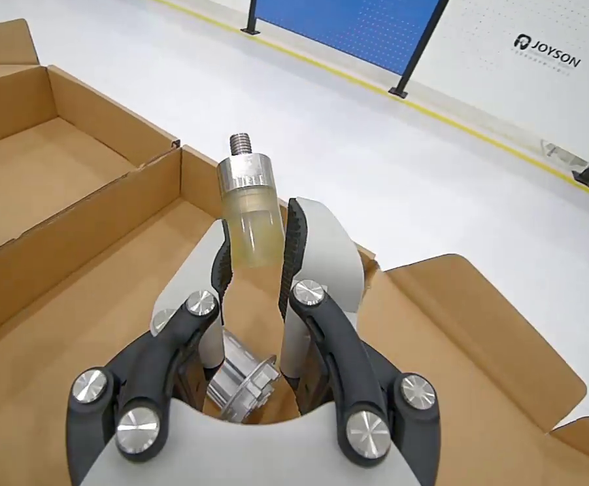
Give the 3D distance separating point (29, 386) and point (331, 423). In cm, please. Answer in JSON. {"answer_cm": 23.7}
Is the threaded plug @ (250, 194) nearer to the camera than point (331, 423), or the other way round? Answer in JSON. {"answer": "point (331, 423)"}
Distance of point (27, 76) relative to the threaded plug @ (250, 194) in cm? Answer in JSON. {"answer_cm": 38.4}
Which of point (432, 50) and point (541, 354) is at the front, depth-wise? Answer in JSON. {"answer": "point (541, 354)"}
